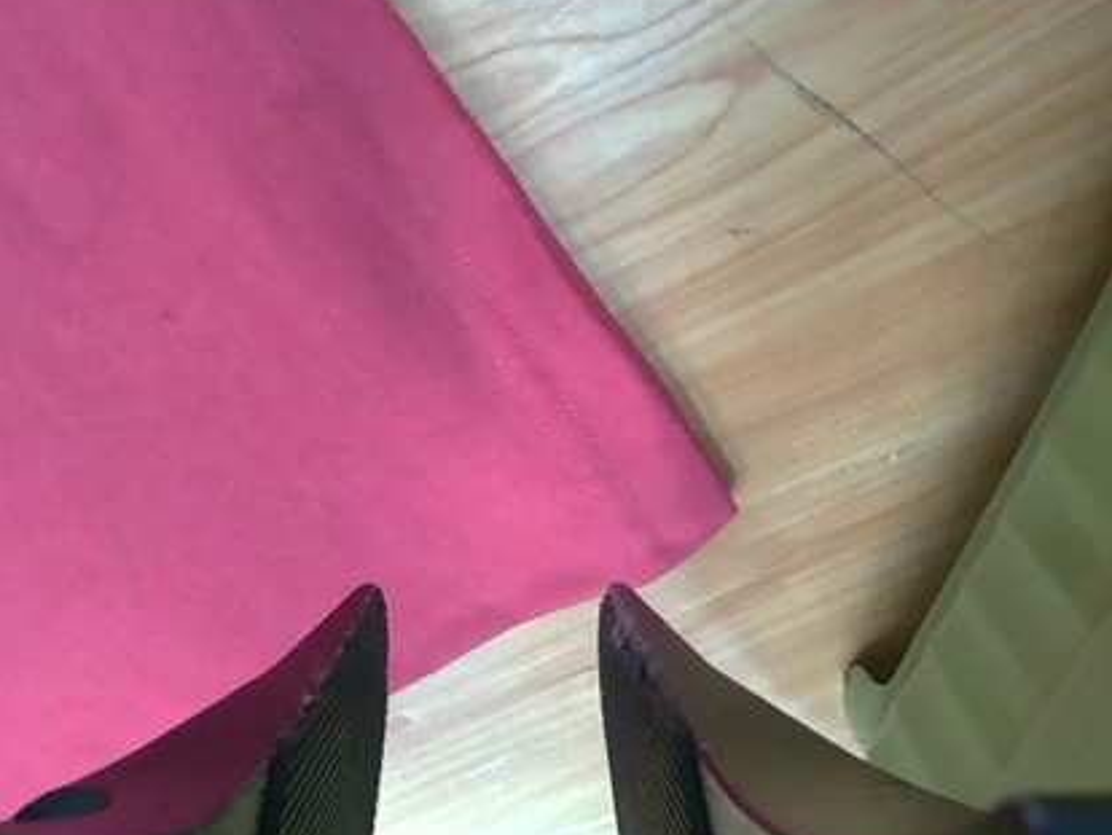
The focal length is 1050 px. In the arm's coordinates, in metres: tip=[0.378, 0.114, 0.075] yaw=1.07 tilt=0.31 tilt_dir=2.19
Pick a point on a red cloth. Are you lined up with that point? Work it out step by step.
Red cloth: pixel (116, 312)
Spot straight below the gripper: (453, 419)
Gap right in the picture ≈ -0.056 m
Gap up in the picture ≈ 0.027 m
Picture right, in the arm's axes = (cos(yaw), sin(yaw)) = (cos(1.07), sin(1.07)) = (0.480, 0.877)
Picture up, in the arm's axes = (-sin(yaw), cos(yaw)) = (-0.877, 0.480)
Move = gap right * picture right + gap up * picture up = -0.056 * (0.480, 0.877) + 0.027 * (-0.877, 0.480) = (-0.051, -0.036) m
Goal = tip + move = (0.378, 0.114) + (-0.051, -0.036) = (0.327, 0.078) m
Distance to move = sqrt((-0.051)^2 + (-0.036)^2) = 0.062 m
Lined up (within 0.02 m)? 0.062 >= 0.02, so no
